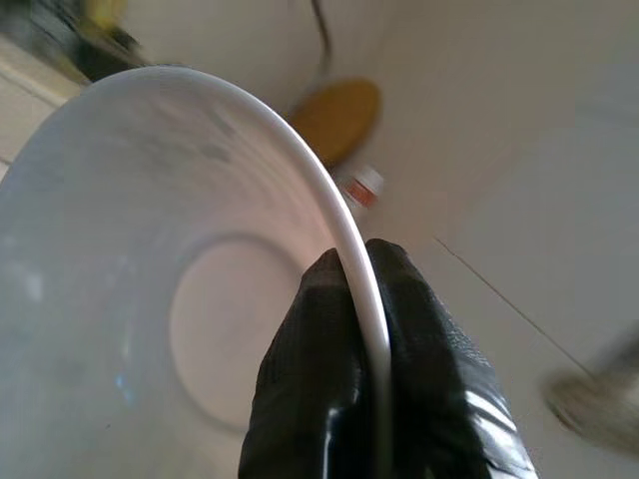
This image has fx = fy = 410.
- depth of the bowl @ (140, 299): 14.2 cm
- viewer distance to pixel (234, 295): 13.7 cm
- nearer the camera, pixel (130, 324) or pixel (239, 39): Pixel (130, 324)
- less depth (pixel (173, 265) vs pixel (238, 98)): Pixel (238, 98)
- pixel (118, 117) depth from viewpoint: 10.2 cm
- pixel (239, 39)–the bowl @ (140, 299) distance: 88.1 cm
- pixel (72, 335) z-depth: 13.7 cm
- dist pixel (118, 117) to pixel (130, 324): 7.5 cm
